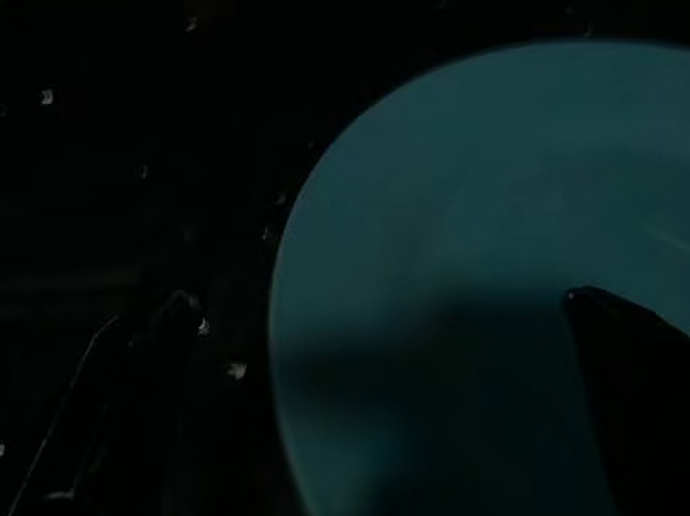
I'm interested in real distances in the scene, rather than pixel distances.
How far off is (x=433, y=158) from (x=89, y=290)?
4.23 inches

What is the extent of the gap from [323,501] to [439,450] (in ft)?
0.093

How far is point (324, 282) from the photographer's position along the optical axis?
0.162 metres

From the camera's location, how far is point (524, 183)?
19.9cm

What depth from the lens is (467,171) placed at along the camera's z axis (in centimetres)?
19.5

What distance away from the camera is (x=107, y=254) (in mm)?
187

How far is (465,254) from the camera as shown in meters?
0.181

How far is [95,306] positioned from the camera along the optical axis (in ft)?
0.569

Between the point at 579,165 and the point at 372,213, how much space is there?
0.076 m

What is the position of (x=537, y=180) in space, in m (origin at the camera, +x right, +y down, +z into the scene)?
(0.061, -0.025, 0.200)

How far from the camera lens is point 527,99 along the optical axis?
0.209 meters

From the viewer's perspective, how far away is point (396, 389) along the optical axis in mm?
150

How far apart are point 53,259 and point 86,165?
0.126 feet

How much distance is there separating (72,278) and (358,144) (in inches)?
3.57

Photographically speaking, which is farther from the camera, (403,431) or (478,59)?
(478,59)

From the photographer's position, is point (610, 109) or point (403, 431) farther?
point (610, 109)

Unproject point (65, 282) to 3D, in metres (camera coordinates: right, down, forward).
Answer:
(-0.078, 0.007, 0.175)

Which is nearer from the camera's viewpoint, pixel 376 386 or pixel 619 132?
pixel 376 386

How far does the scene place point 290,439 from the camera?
137 millimetres

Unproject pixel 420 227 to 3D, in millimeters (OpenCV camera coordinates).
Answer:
(22, -9, 181)
